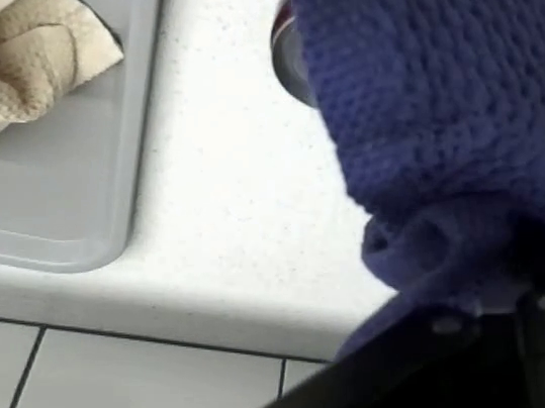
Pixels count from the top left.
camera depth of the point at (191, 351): 67.3 cm.
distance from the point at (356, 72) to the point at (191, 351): 57.0 cm.
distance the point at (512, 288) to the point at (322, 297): 46.6 cm.
